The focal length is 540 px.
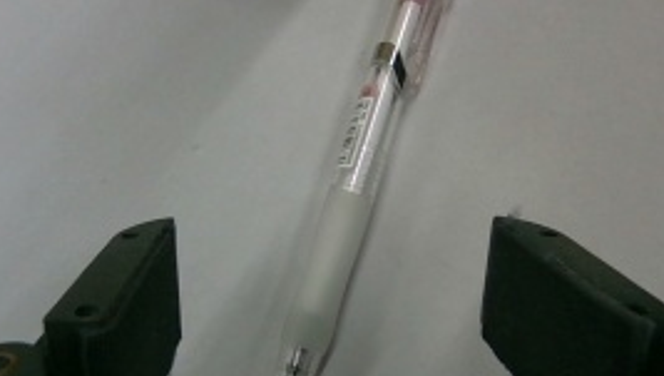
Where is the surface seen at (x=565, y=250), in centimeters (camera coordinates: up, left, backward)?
(-1.0, -3.6, -8.7)

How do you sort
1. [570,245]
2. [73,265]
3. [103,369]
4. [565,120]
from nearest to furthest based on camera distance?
[103,369] < [570,245] < [73,265] < [565,120]

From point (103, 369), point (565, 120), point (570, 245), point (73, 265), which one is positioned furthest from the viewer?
point (565, 120)

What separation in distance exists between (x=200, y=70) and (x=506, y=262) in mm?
101

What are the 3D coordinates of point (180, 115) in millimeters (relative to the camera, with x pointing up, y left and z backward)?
(20, 42, -149)

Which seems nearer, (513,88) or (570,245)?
(570,245)

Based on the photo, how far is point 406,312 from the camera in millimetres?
135

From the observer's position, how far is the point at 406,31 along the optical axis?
0.151m

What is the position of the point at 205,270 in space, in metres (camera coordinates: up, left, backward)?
(-0.021, 0.033, -0.135)

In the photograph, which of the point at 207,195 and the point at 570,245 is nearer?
the point at 570,245

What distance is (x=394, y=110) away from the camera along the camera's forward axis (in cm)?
14.7

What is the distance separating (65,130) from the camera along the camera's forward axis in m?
0.145

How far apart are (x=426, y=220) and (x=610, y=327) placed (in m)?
0.073

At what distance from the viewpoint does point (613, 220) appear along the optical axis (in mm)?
146

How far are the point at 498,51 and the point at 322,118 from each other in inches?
2.17

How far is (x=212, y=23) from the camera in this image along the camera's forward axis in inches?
6.26

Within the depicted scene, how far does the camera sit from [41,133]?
0.475 feet

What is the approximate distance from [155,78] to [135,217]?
0.041 m

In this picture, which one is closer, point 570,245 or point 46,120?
point 570,245

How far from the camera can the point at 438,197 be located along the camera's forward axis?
145mm

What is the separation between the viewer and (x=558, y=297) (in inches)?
3.20

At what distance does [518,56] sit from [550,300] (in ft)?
0.318
